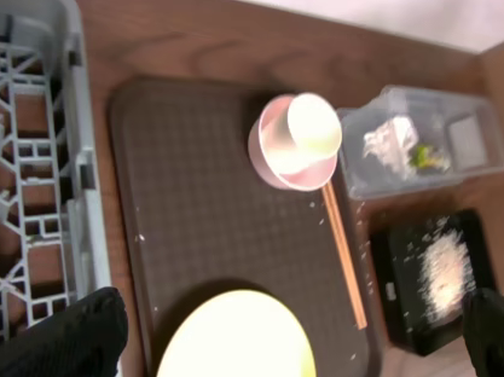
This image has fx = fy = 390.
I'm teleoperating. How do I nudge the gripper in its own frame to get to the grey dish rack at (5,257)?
left: 23.1 cm, down: 12.8 cm, forward: 18.0 cm
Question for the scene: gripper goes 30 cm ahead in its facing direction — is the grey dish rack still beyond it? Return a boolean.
false
